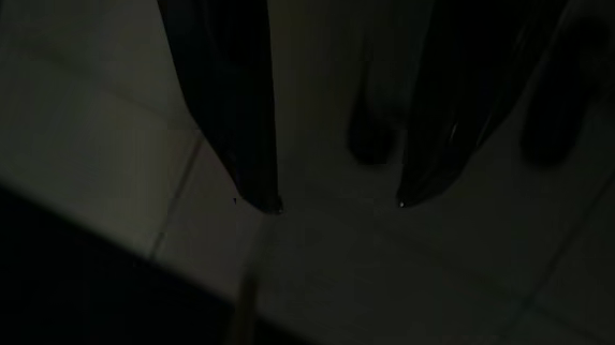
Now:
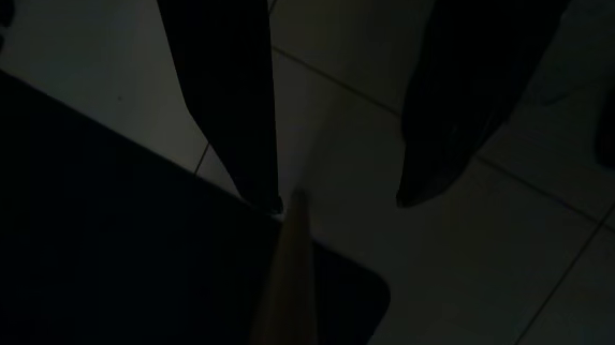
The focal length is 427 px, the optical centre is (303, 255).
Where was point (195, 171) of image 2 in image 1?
[152, 255]
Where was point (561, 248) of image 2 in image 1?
[491, 326]
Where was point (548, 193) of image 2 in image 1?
[478, 278]
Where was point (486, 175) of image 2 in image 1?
[421, 261]
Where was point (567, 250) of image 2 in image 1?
[495, 328]
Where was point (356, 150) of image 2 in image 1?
[300, 238]
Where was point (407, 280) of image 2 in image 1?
out of view
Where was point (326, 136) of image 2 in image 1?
[271, 225]
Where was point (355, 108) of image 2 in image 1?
[298, 199]
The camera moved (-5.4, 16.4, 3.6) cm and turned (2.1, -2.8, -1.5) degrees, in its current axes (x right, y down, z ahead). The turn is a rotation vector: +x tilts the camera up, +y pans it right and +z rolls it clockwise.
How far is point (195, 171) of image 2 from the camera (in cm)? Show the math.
In image 1: (152, 255)
Lens distortion: small
Corrected for the turn = (152, 255) rotated by (-2.1, 2.8, 1.5) degrees = (175, 267)
Disparity in y = 267 - 171 = 96 px
Pixels from centre = 267 - 255 = 12 px
Depth = (focal length * move down - pixels from centre * move ahead) / disparity = (427 * 16.4 - 12 * 3.6) / 96 = (7002.8 - 43.2) / 96 = 6959.6 / 96 = 72.5 cm
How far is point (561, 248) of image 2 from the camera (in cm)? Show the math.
In image 1: (491, 326)
Lens distortion: small
Corrected for the turn = (491, 326) rotated by (-2.1, 2.8, 1.5) degrees = (516, 349)
Disparity in y = 349 - 248 = 101 px
Pixels from centre = 349 - 255 = 94 px
Depth = (focal length * move down - pixels from centre * move ahead) / disparity = (427 * 16.4 - 94 * 3.6) / 101 = (7002.8 - 338.4) / 101 = 6664.4 / 101 = 66.0 cm
